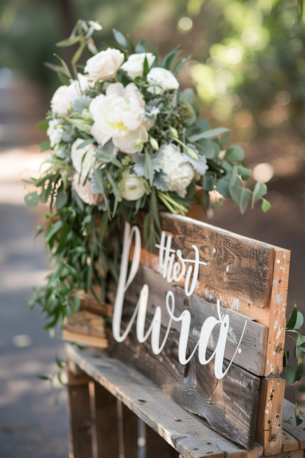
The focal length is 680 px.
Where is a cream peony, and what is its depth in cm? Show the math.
Position in the image: (119, 117)
Opposite edges: (115, 83), (123, 152)
Span in pixels = √((123 - 115)² + (152 - 83)²) = 69 px
Physical span ≈ 10.8 cm
Distance = focal length · physical span / span in pixels = 680 · 10.8 / 69 = 106.4 cm
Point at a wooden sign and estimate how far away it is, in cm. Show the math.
Position in the image: (206, 325)
Opposite edges: (162, 215), (273, 453)
Span in pixels = √((273 - 162)² + (453 - 215)²) = 263 px
Physical span ≈ 38.9 cm
Distance = focal length · physical span / span in pixels = 680 · 38.9 / 263 = 100.6 cm
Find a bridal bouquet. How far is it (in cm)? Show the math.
Position in the image: (123, 159)
Opposite edges: (50, 327), (176, 47)
Span in pixels = √((176 - 50)² + (327 - 47)²) = 307 px
Physical span ≈ 51.2 cm
Distance = focal length · physical span / span in pixels = 680 · 51.2 / 307 = 113.4 cm
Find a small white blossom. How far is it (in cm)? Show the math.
Position in the image: (176, 169)
Opposite edges: (167, 144), (185, 195)
Span in pixels = √((185 - 167)² + (195 - 144)²) = 54 px
Physical span ≈ 8.6 cm
Distance = focal length · physical span / span in pixels = 680 · 8.6 / 54 = 108.3 cm
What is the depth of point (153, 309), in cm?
114.1
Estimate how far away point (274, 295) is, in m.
0.906
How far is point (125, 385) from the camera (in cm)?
112.6
